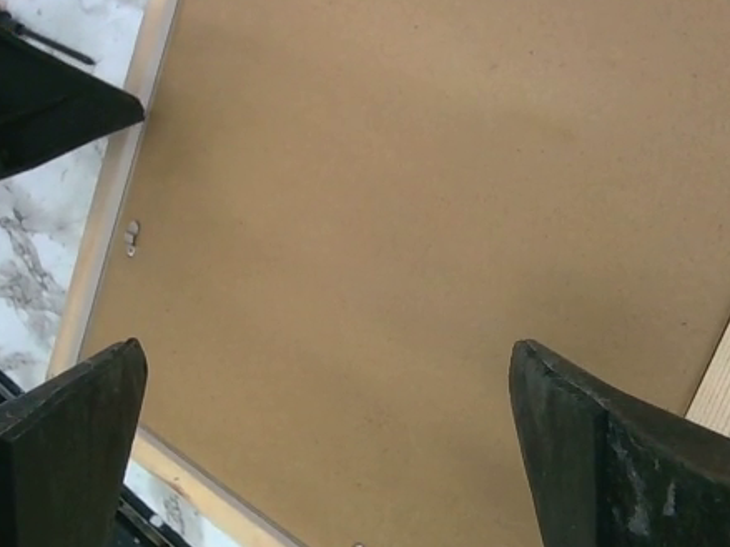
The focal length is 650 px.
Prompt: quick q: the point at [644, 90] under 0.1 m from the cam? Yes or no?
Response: No.

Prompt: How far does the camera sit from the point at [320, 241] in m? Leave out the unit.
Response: 0.310

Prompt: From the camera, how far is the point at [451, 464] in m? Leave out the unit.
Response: 0.277

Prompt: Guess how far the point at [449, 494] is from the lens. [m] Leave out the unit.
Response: 0.277

